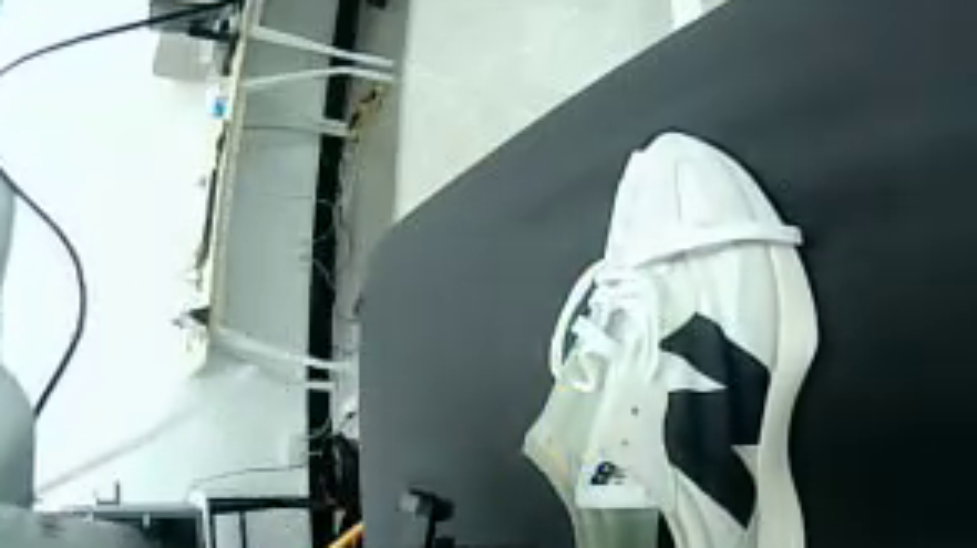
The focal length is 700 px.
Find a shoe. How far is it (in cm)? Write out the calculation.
Pixel: (689, 327)
Endpoints: (548, 403), (790, 414)
Size in pixels = √((790 - 548)² + (414 - 403)²) = 242 px
Physical size ≈ 12.2 cm
Depth = focal length × physical size / size in pixels = 700 × 12.2 / 242 = 35.3 cm
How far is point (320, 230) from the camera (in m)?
3.42
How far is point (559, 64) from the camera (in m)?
1.89
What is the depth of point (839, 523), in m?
0.33
